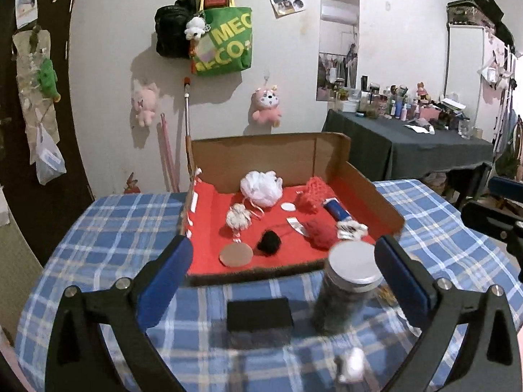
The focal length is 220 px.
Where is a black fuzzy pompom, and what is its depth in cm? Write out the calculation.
Position in the image: (269, 243)
Edges: (264, 253), (275, 232)
Size in pixels = √((275 − 264)² + (253 − 232)²) = 24 px
Actual size ≈ 3.7 cm
Depth = focal length × actual size / size in pixels = 220 × 3.7 / 24 = 33.9 cm
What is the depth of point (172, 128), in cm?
125.1
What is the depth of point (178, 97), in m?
1.179
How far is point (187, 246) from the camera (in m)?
0.098
